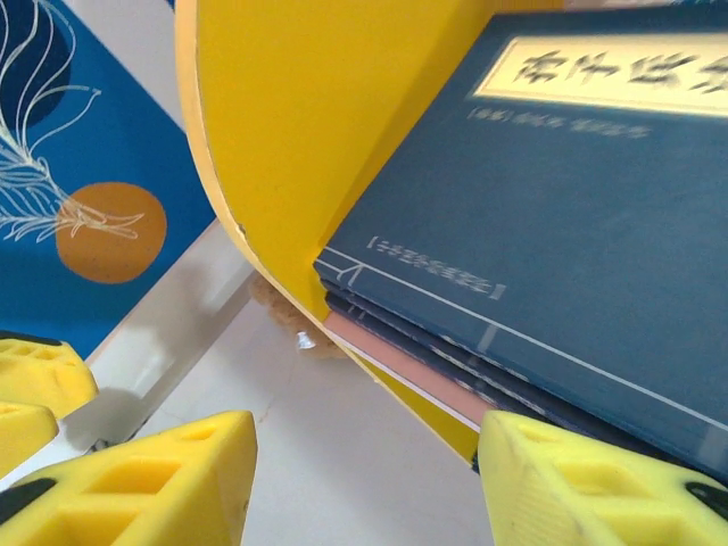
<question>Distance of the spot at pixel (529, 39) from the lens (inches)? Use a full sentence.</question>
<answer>From the viewpoint of this photo, the spot at pixel (529, 39) is 6.5 in away.</answer>
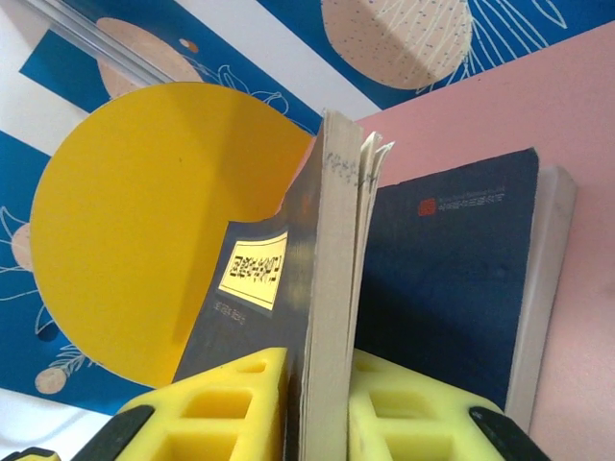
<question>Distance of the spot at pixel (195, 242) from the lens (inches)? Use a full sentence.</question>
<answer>From the viewpoint of this photo, the spot at pixel (195, 242) is 9.5 in away.</answer>
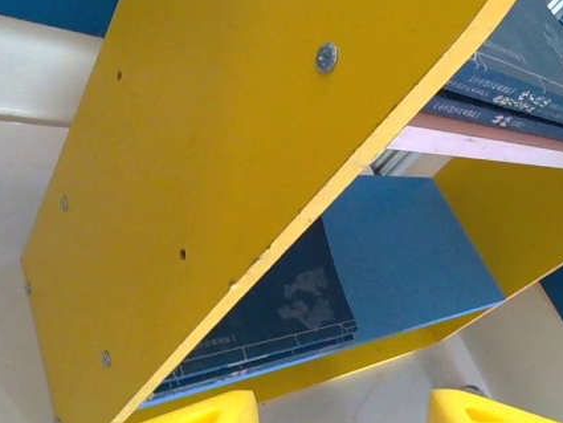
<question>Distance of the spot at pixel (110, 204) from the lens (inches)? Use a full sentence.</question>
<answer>From the viewpoint of this photo, the spot at pixel (110, 204) is 13.5 in away.</answer>
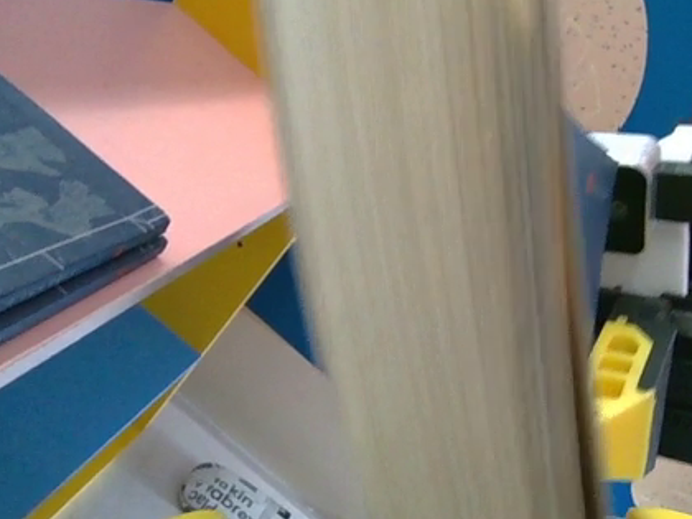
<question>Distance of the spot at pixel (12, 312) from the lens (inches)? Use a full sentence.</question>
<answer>From the viewpoint of this photo, the spot at pixel (12, 312) is 8.2 in away.</answer>
